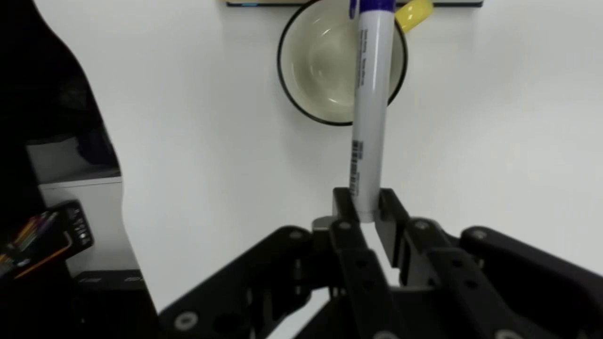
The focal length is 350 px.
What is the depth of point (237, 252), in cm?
42.3
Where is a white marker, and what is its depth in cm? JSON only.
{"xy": [375, 26], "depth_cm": 14.4}
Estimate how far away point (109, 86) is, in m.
0.394
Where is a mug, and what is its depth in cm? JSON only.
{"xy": [317, 55], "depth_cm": 33.3}
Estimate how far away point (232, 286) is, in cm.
9.5
